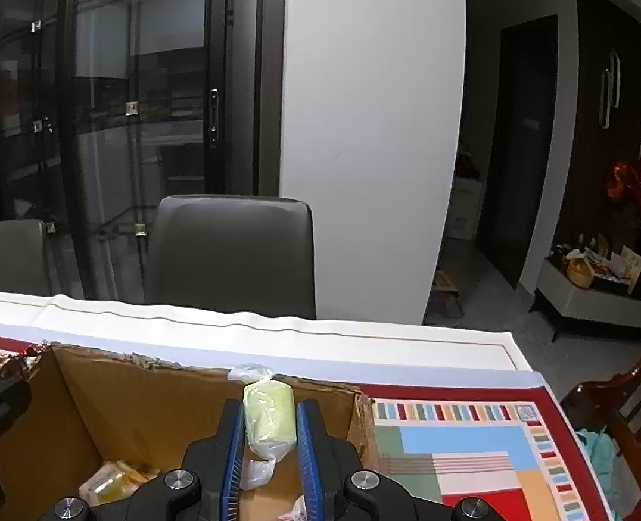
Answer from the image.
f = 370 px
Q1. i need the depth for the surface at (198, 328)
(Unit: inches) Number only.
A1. 19.9

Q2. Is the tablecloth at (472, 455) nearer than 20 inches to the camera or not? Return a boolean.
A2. True

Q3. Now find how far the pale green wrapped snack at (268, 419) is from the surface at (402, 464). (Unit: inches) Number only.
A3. 11.0

